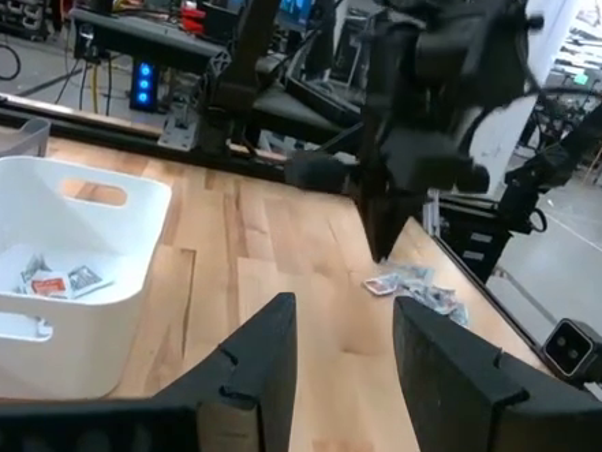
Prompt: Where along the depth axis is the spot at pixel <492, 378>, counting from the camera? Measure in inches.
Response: roughly 2.6in

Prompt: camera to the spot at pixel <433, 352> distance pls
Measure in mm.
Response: roughly 79mm

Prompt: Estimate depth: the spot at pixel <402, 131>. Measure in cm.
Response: roughly 34.9cm

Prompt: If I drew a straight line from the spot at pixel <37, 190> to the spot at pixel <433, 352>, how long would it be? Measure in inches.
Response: roughly 17.0in

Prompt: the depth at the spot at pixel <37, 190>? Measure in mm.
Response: roughly 413mm

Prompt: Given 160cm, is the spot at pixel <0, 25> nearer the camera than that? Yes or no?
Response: no

